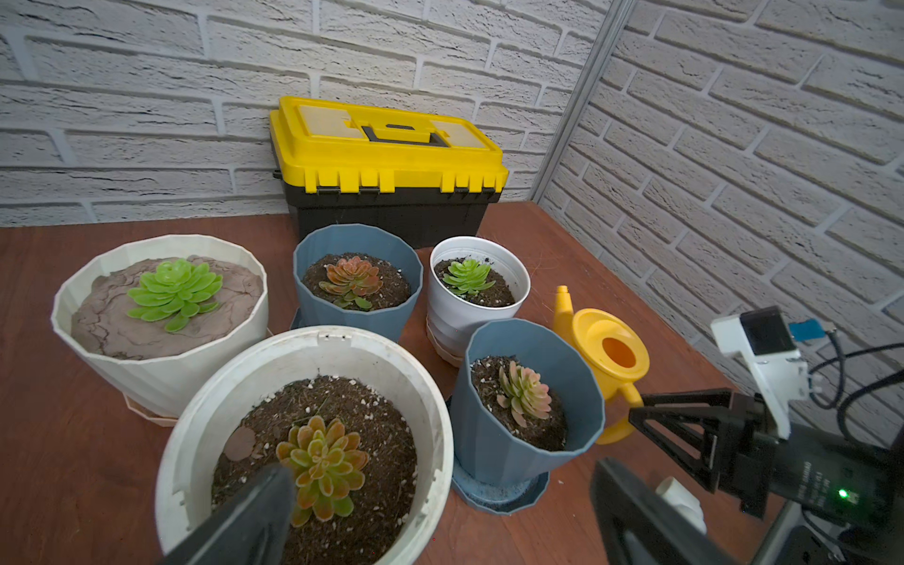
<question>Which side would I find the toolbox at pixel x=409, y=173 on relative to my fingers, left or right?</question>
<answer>left</answer>
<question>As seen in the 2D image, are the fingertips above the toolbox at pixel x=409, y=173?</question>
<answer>no</answer>
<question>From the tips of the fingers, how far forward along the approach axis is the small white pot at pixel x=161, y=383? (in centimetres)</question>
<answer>12.3 cm</answer>
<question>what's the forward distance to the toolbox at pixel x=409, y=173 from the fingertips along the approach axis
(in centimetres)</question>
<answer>42.9 cm</answer>
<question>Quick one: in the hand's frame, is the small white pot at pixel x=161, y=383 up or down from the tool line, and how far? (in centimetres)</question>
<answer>7.8 cm down</answer>
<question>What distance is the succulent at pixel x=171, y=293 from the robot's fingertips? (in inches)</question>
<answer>11.1 in</answer>
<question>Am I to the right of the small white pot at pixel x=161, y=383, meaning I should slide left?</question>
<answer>yes</answer>
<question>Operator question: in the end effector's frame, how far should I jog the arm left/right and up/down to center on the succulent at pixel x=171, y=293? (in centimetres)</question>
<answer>22.3 cm left, 3.0 cm down</answer>
